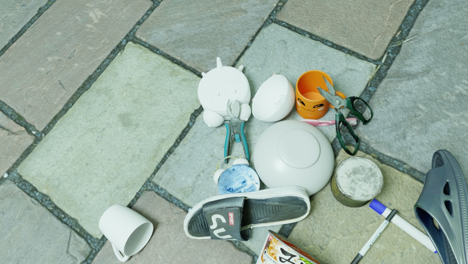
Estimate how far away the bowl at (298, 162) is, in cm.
71.2
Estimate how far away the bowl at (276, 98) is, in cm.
77.4
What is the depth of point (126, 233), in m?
0.681
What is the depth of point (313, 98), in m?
0.714
